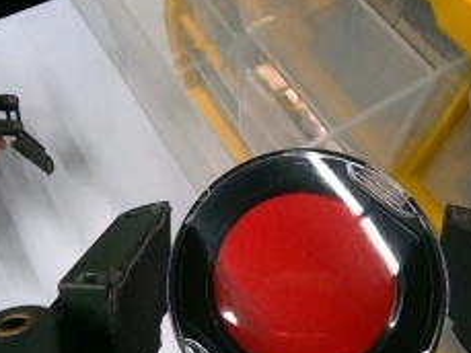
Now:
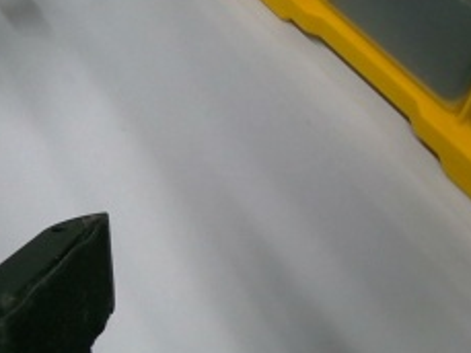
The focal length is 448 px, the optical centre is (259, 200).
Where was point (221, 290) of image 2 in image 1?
out of view
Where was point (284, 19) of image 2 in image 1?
hidden
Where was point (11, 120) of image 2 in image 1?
[70, 250]
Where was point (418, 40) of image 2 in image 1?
hidden
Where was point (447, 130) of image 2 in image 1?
hidden
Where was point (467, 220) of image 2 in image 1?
hidden
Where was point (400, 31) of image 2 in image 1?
hidden
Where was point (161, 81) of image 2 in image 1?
hidden
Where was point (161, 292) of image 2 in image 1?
out of view
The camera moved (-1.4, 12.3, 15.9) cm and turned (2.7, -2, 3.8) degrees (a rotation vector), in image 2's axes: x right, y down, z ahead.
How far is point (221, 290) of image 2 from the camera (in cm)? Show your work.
Same point in image 1: out of view, so can't triangulate
Estimated depth ≈ 20.4 cm
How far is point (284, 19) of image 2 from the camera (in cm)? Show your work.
Same point in image 1: hidden, so can't triangulate
Estimated depth ≈ 28.1 cm
